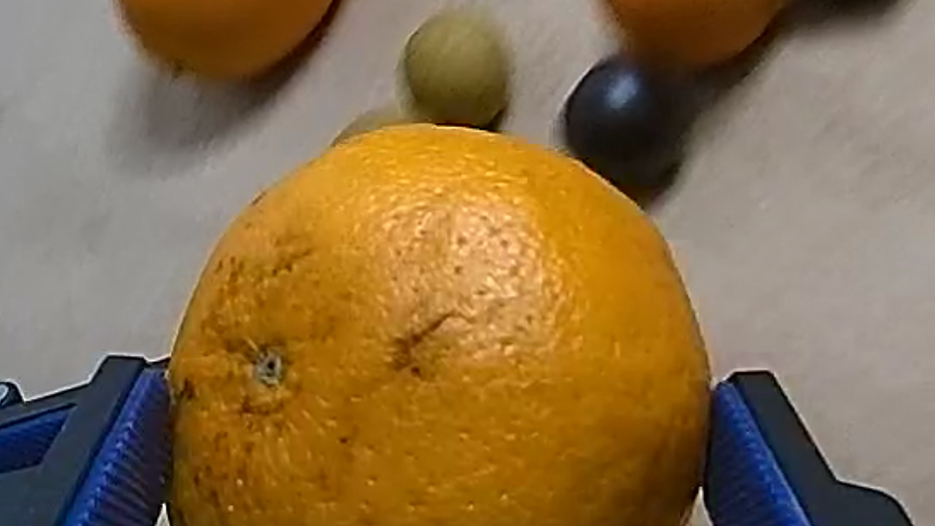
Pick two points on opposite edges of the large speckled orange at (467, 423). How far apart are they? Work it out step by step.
True size ≈ 6.0 cm
Opposite edges: (180, 332), (695, 495)
Apparent size = √((695 − 180)² + (495 − 332)²) = 540 px
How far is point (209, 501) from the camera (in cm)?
10.7
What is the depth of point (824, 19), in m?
0.195
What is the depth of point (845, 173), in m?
0.177
